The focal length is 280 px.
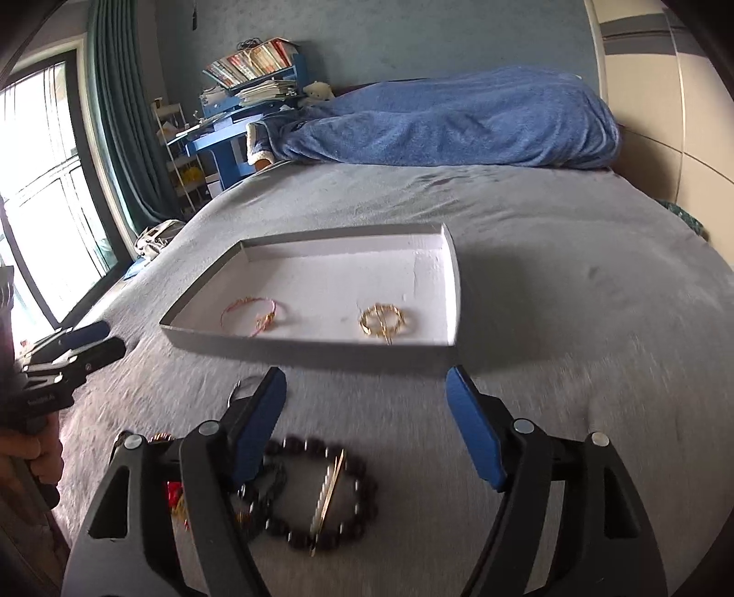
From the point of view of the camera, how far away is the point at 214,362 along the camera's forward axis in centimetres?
24.7

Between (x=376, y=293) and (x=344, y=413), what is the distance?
0.136 metres

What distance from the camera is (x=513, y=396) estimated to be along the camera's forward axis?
0.172 metres

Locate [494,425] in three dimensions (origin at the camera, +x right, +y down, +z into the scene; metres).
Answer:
(0.039, 0.037, 0.072)

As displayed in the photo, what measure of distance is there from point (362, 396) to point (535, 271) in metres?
0.240

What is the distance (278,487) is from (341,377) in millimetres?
98

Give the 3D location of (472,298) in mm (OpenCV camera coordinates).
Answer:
(107, -3, 264)

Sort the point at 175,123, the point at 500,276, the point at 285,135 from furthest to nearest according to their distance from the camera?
the point at 175,123 → the point at 285,135 → the point at 500,276

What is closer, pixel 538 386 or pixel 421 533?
pixel 421 533

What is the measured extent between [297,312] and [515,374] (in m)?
0.214

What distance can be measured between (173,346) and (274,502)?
23.1 centimetres

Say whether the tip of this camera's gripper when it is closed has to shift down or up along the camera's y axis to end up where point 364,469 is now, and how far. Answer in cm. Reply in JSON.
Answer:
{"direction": "down", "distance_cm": 6.4}

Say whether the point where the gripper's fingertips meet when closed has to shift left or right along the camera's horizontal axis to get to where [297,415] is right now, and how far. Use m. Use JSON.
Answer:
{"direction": "left", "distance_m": 0.050}

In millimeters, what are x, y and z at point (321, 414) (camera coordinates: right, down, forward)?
(-30, 81, 190)

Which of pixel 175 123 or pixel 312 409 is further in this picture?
pixel 175 123

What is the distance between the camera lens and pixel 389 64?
1.230 meters

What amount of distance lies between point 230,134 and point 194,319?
148.3 centimetres

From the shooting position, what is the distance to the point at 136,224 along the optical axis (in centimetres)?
143.1

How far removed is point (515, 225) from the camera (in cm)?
38.3

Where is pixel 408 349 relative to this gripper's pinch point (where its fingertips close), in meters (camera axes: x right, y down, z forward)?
(0.029, -0.005, 0.053)

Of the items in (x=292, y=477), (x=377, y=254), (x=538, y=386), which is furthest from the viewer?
(x=377, y=254)

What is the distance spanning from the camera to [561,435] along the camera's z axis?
137mm

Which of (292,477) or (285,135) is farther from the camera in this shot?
(285,135)

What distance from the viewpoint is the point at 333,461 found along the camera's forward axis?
0.152 meters

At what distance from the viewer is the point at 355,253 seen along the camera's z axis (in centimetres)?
36.0

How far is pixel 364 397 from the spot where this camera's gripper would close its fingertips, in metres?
0.076

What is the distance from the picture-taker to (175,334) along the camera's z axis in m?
0.242
